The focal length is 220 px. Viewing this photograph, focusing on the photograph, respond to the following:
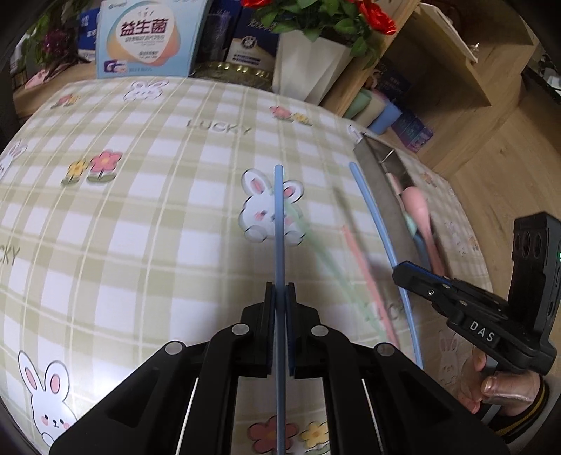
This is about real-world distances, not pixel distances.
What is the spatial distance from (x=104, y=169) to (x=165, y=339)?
191 millimetres

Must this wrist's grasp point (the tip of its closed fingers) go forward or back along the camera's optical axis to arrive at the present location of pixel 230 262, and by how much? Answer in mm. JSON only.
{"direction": "forward", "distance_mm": 52}

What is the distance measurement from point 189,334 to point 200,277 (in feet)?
0.157

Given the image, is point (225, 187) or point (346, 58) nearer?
point (225, 187)

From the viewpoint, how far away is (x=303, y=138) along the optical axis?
12.89 inches

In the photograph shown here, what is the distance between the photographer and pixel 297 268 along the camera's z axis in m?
0.203

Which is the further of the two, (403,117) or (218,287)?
(403,117)

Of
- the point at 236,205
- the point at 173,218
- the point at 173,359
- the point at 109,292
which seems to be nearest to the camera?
the point at 173,359

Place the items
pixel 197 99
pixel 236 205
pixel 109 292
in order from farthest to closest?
pixel 197 99, pixel 236 205, pixel 109 292

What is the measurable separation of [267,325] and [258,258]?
11.2 centimetres

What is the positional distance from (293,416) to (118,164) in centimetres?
30.3

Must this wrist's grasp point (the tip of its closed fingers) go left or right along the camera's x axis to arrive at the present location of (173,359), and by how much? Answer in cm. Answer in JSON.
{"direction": "left", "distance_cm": 3.7}

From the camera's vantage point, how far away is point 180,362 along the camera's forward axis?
6.1 cm

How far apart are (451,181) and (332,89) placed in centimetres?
56.3

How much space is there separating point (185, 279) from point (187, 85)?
0.362 metres

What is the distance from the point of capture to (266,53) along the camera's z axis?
1.587 feet

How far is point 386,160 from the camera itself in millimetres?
390

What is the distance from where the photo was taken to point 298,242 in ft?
0.718

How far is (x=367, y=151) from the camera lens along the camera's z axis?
1.077 feet

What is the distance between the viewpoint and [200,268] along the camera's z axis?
170 millimetres

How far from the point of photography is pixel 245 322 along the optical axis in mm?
88

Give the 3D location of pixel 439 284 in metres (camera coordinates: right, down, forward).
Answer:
(0.127, 0.041, 0.132)

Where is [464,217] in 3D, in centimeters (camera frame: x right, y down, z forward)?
(60.6, -5.0, 51.1)

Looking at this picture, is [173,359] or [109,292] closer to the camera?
[173,359]

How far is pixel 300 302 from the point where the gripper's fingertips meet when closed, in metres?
0.066

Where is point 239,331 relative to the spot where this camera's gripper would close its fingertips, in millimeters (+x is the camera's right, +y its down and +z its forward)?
(-15, 4, -53)

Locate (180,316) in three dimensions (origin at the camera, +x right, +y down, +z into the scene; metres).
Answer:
(-0.075, 0.064, 0.144)
